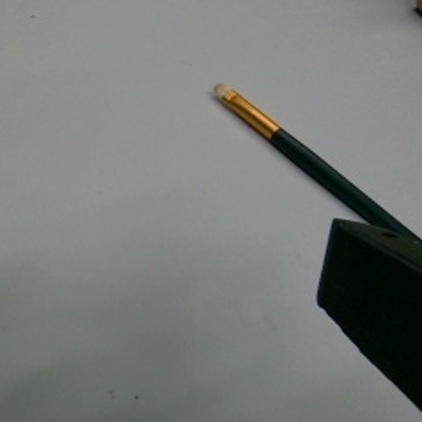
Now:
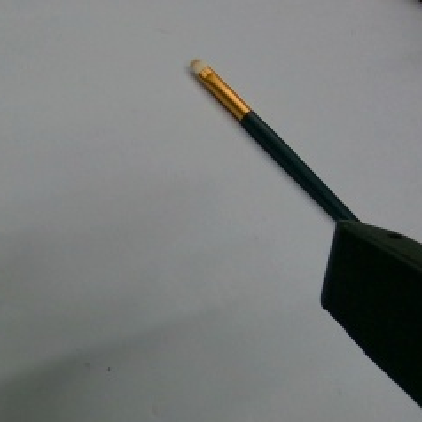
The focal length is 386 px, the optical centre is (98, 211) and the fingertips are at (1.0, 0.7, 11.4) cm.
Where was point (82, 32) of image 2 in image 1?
[103, 64]
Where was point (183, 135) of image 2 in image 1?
[209, 154]
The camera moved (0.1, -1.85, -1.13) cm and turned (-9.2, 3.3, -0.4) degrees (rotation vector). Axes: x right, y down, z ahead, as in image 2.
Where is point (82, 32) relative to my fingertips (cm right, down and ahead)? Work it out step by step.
Same point in image 1: (103, 64)
Lens distortion: small
With the camera's turn undone = (103, 64) rotated by (9.2, -3.3, 0.4) degrees = (82, -13)
Shift in y = -13 - 32 = -45 px
Pixels from centre = -13 - 211 = -224 px
Depth = (focal length · move down - pixels from centre · move ahead) / shift = (386 · (-1.85) - (-224) · (-1.13)) / (-45) = (-714.1 - 253.12) / (-45) = -967.22 / (-45) = 21.5 cm
Right of the camera = (x - centre x) · depth / focal length = (82 - 98) · 21.5 / 386 = -0.9 cm
Down from the camera = (y - centre y) · depth / focal length = (32 - 211) · 21.5 / 386 = -10.0 cm
From the fingertips = (right, down, depth) - fingertips = (-0.9, -10.0, 21.5) - (1.0, 0.7, 11.4) = (-1.9, -10.7, 10.1) cm
Between the fingers? no
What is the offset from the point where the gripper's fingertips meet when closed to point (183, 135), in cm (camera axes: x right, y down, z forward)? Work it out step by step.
Same point in image 1: (209, 154)
Lens distortion: small
With the camera's turn undone = (209, 154) rotated by (9.2, -3.3, 0.4) degrees = (190, 91)
Shift in y = 91 - 135 = -44 px
Pixels from centre = 91 - 211 = -120 px
Depth = (focal length · move down - pixels from centre · move ahead) / shift = (386 · (-1.85) - (-120) · (-1.13)) / (-44) = (-714.1 - 135.6) / (-44) = -849.7 / (-44) = 19.3 cm
Right of the camera = (x - centre x) · depth / focal length = (183 - 98) · 19.3 / 386 = 4.2 cm
Down from the camera = (y - centre y) · depth / focal length = (135 - 211) · 19.3 / 386 = -3.8 cm
From the fingertips = (right, down, depth) - fingertips = (4.2, -3.8, 19.3) - (1.0, 0.7, 11.4) = (3.2, -4.5, 7.9) cm
Between the fingers? no
